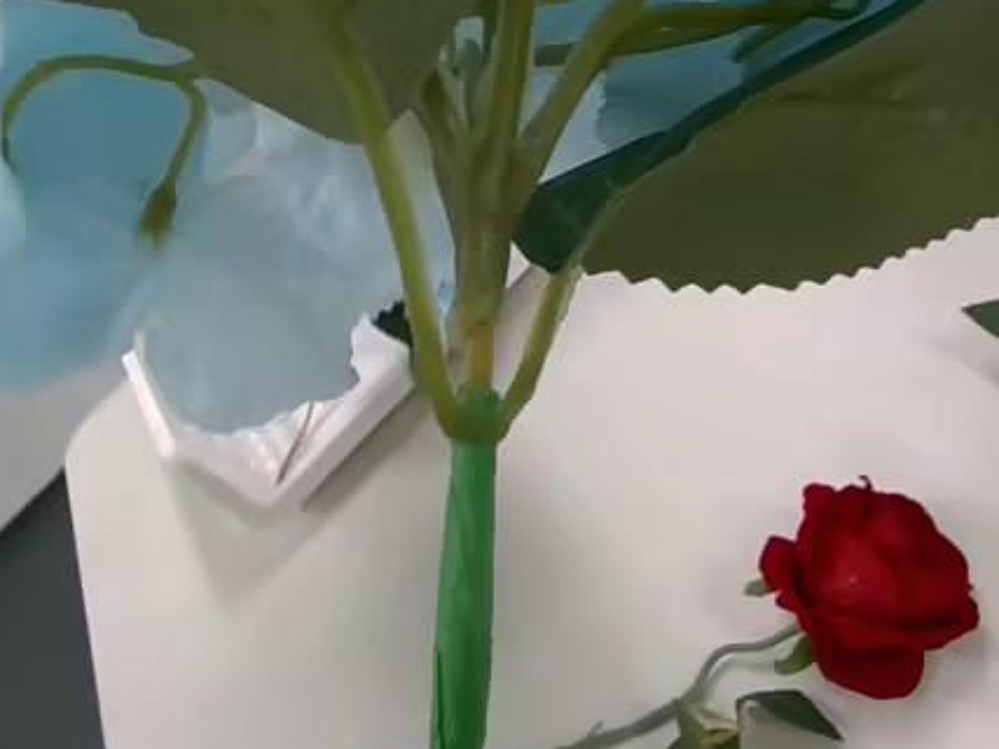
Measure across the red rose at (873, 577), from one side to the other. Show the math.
Real span: about 7.7 cm
Edge pixels: (805, 634), (935, 526)
Span in the image = sqrt((935 - 805)^2 + (634 - 526)^2) = 169 px
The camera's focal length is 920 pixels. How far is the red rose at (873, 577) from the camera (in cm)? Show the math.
Depth = focal length * real span / span in the image = 920 * 7.7 / 169 = 41.9 cm
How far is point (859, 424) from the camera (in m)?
0.502
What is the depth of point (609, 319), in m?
0.668
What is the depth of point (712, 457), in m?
0.546
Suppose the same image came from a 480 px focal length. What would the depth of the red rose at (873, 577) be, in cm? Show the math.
Depth = focal length * real span / span in the image = 480 * 7.7 / 169 = 21.9 cm
